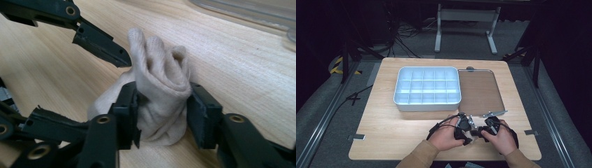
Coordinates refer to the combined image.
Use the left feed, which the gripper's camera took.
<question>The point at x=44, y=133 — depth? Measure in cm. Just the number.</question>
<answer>8.0</answer>
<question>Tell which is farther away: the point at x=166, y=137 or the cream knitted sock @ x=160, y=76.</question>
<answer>point at x=166, y=137</answer>
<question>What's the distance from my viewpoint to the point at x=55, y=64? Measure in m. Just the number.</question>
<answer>0.182</answer>
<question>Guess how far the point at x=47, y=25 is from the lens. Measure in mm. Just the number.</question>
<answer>214</answer>
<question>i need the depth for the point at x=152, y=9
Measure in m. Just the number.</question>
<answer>0.147</answer>
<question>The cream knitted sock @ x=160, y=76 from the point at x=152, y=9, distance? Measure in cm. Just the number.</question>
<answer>9.9</answer>
